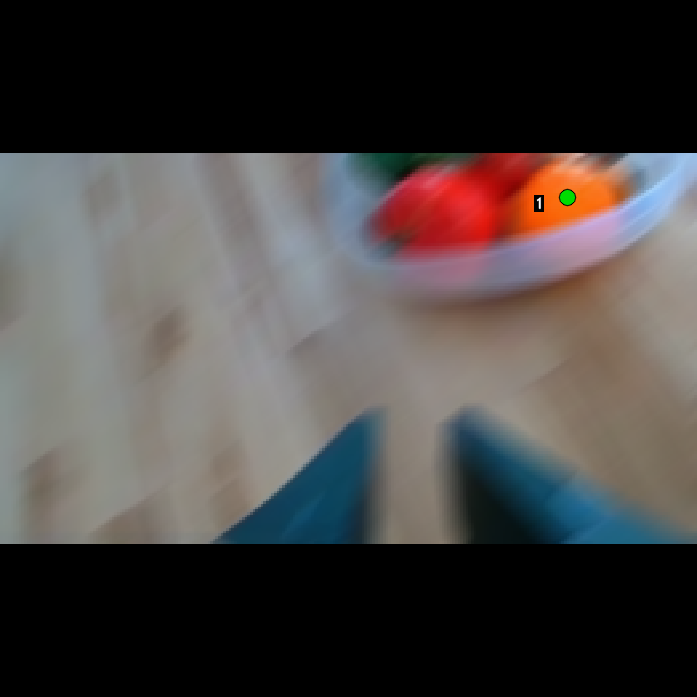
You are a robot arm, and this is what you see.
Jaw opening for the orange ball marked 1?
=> approximately 0.032 m
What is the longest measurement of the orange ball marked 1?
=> approximately 0.051 m
